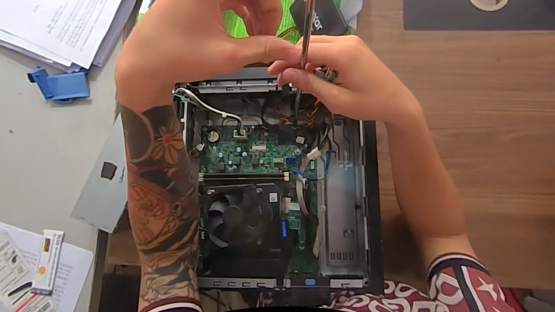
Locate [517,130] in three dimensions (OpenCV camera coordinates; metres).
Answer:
(0.401, -0.043, 0.465)

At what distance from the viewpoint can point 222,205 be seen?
422 millimetres

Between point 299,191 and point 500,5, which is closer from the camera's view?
point 299,191

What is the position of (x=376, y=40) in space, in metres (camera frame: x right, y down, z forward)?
(0.177, -0.207, 0.498)

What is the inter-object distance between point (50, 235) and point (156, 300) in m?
0.34

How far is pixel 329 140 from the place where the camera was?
0.48 metres

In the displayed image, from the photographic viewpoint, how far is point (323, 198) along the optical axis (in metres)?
0.47

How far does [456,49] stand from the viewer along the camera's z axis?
0.49 m

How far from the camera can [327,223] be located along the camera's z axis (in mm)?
466

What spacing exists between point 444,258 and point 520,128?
288 millimetres

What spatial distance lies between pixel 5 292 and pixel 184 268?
0.43m

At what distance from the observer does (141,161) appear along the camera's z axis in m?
0.25

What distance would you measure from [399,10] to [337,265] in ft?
1.51

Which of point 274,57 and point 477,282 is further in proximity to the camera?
point 477,282

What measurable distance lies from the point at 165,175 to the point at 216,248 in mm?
187

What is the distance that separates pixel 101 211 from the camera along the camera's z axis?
0.44 metres

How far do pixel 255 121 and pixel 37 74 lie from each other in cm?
40.0

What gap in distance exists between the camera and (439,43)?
0.49m

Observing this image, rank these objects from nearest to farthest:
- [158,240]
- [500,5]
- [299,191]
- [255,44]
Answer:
1. [255,44]
2. [158,240]
3. [299,191]
4. [500,5]

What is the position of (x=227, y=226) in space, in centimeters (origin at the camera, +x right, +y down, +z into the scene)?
(-7.5, 10.6, 41.6)

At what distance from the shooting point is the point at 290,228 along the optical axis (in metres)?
0.46

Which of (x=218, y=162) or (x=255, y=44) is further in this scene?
(x=218, y=162)

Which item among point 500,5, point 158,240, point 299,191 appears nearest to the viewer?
point 158,240
